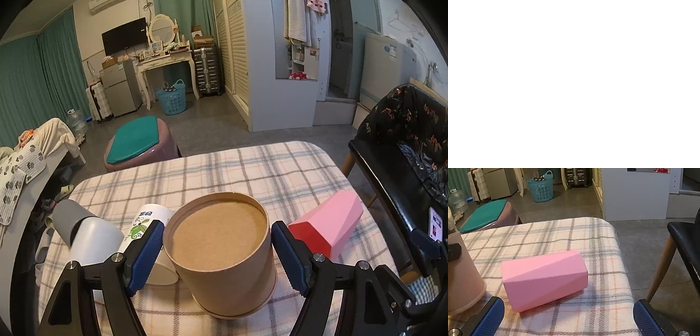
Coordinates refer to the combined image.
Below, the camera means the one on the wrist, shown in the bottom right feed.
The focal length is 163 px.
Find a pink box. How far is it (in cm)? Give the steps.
Location: (543, 280)
Opposite edges: (505, 289), (584, 261)
Apparent size = √((584 - 505)² + (289 - 261)²) = 84 px
Actual size ≈ 9.5 cm
Depth = focal length · actual size / apparent size = 163 · 9.5 / 84 = 18.4 cm
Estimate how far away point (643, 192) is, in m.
1.20
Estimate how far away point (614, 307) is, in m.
0.18
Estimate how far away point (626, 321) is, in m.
0.17
